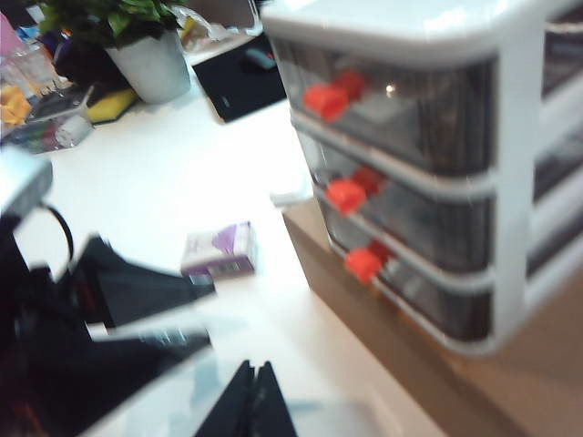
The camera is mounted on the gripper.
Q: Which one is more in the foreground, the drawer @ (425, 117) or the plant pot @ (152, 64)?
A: the drawer
